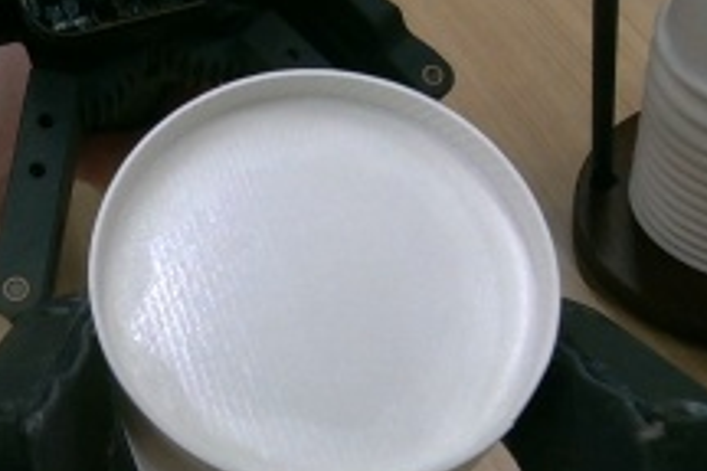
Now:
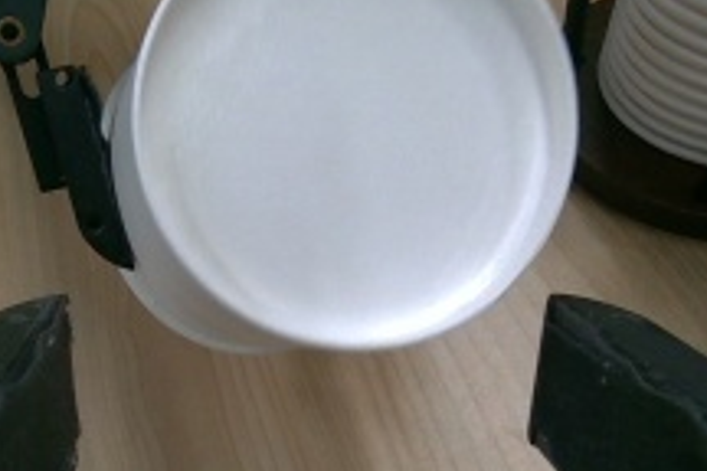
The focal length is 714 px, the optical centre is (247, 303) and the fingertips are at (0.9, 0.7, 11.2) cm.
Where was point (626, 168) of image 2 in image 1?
[660, 288]
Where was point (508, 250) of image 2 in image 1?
[508, 392]
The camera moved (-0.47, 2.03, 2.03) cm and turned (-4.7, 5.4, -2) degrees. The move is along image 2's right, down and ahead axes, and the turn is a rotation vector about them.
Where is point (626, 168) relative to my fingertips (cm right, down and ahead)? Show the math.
Match in image 1: (660, 288)
Lens distortion: small
Without the rotation = (660, 288) rotated by (4.7, -5.4, 2) degrees = (577, 244)
Parallax in y = 244 - 168 = 76 px
Pixels from centre = 244 - 303 = -59 px
Depth = (focal length * move down - pixels from centre * move ahead) / parallax = (714 * 2.03 - (-59) * 2.03) / 76 = (1449.42 - (-119.77)) / 76 = 1569.19 / 76 = 20.6 cm
Right of the camera = (x - centre x) * depth / focal length = (626 - 247) * 20.6 / 714 = 10.9 cm
Down from the camera = (y - centre y) * depth / focal length = (168 - 303) * 20.6 / 714 = -3.9 cm
From the fingertips = (right, down, depth) - fingertips = (10.9, -3.9, 20.6) - (0.9, 0.7, 11.2) = (10.0, -4.6, 9.4) cm
Between the fingers? no
